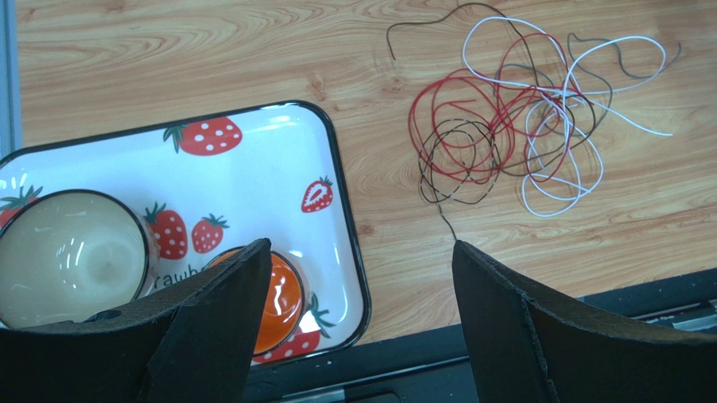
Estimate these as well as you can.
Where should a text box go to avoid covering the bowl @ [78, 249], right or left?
right
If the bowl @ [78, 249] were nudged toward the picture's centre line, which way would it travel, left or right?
right
